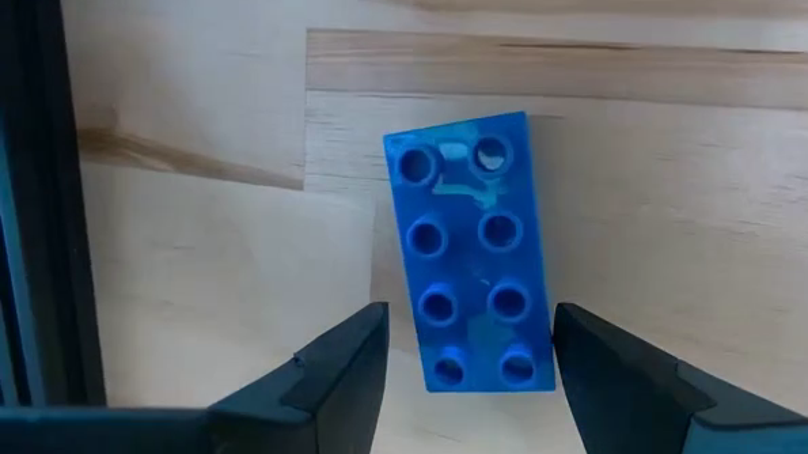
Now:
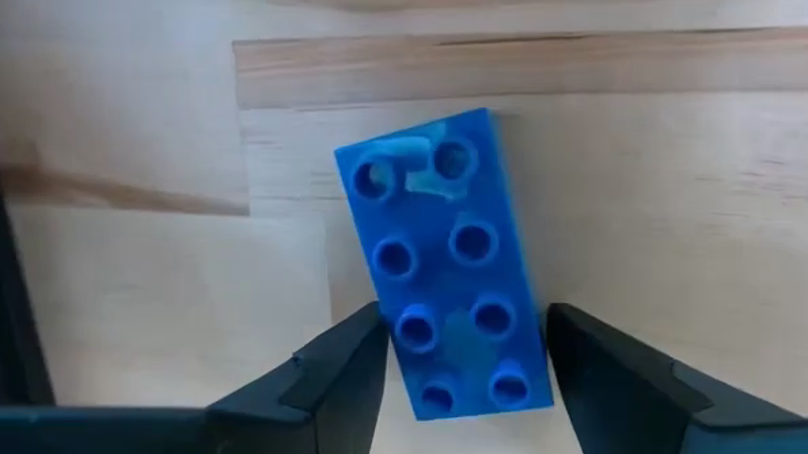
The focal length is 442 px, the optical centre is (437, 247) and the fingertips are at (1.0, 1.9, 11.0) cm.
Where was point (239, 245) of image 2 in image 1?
[290, 217]
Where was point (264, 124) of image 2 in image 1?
[327, 106]
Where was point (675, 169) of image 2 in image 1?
[706, 177]
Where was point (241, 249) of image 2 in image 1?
[291, 220]
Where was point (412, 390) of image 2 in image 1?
[426, 362]
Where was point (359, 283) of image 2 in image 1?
[394, 259]
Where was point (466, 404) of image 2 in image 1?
[475, 380]
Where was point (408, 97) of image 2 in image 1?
[464, 91]
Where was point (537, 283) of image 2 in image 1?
[553, 275]
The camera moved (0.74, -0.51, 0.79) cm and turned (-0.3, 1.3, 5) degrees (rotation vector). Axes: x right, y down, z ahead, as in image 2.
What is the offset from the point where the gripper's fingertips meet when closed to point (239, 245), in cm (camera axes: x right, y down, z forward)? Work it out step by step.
In image 1: (290, 217)
Lens distortion: small
Without the rotation = (290, 217) rotated by (0.3, -1.3, -5) degrees = (277, 228)
Parallax in x = 277 − 239 = 38 px
Pixels from centre = 277 − 437 = -160 px
Depth = (focal length × move right − pixels from centre × move ahead) / parallax = (442 × 0.74 − (-160) × 0.79) / 38 = (327.08 − (-126.4)) / 38 = 453.48 / 38 = 11.9 cm
Right of the camera = (x − centre x) × depth / focal length = (239 − 437) × 11.9 / 442 = -5.3 cm
Down from the camera = (y − centre y) × depth / focal length = (245 − 247) × 11.9 / 442 = -0.1 cm
Offset = (right, down, depth) − fingertips = (-5.3, -0.1, 11.9) − (1.0, 1.9, 11.0) = (-6.3, -2.0, 0.9) cm
Would closing now pinch that exact spot? no
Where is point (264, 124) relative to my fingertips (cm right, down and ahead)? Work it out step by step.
In image 1: (327, 106)
Lens distortion: small
Without the rotation = (327, 106) rotated by (0.3, -1.3, -5) degrees = (304, 113)
Parallax in x = 304 − 264 = 40 px
Pixels from centre = 304 − 437 = -133 px
Depth = (focal length × move right − pixels from centre × move ahead) / parallax = (442 × 0.74 − (-133) × 0.79) / 40 = (327.08 − (-105.07)) / 40 = 432.15 / 40 = 10.8 cm
Right of the camera = (x − centre x) × depth / focal length = (264 − 437) × 10.8 / 442 = -4.2 cm
Down from the camera = (y − centre y) × depth / focal length = (124 − 247) × 10.8 / 442 = -3.0 cm
Offset = (right, down, depth) − fingertips = (-4.2, -3.0, 10.8) − (1.0, 1.9, 11.0) = (-5.2, -4.9, -0.2) cm
Would closing now pinch that exact spot? no
